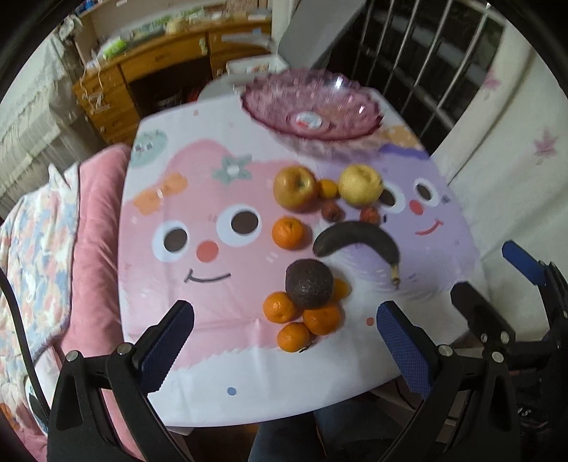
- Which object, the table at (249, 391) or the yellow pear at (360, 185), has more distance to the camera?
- the yellow pear
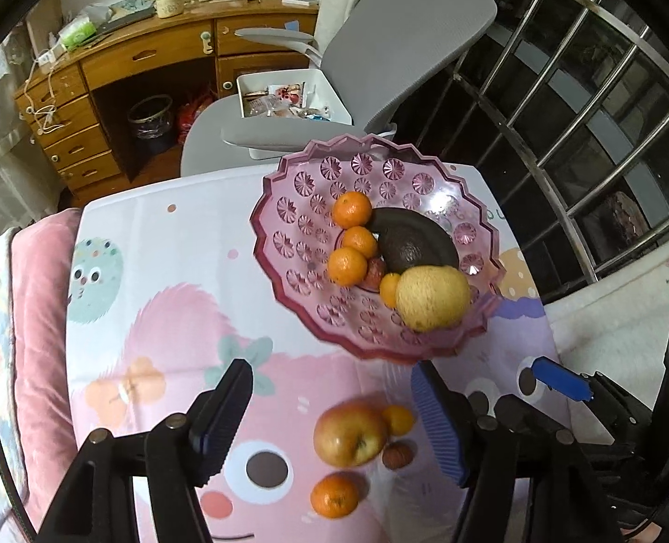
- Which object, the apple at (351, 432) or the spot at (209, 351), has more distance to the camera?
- the spot at (209, 351)
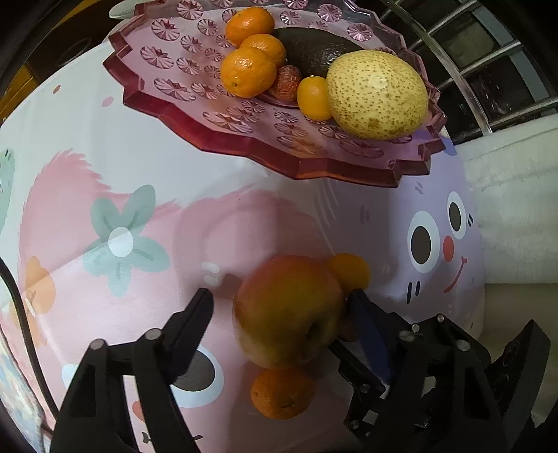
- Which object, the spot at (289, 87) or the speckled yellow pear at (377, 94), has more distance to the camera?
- the spot at (289, 87)
